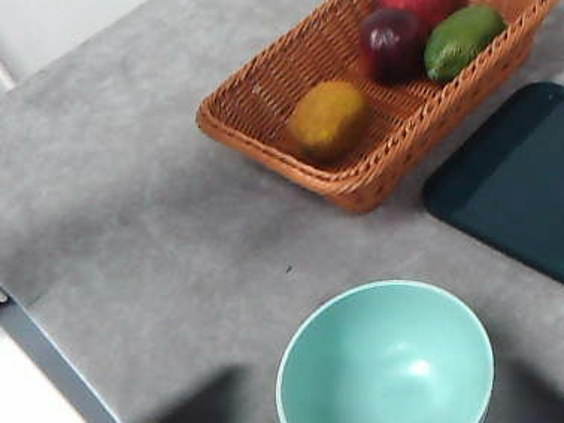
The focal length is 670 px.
If I'm looking through this camera, how far away is the golden oval fruit seen at (329, 121)? Report lengths in centimeters.
~51.5 cm

please estimate depth for the basket seen at (270, 90)
Report lengths in centimeters.
~60.5 cm

Please tell me the depth of the empty bowl seen at (387, 380) as seen from the camera. Report lengths in centimeters.
~40.7 cm

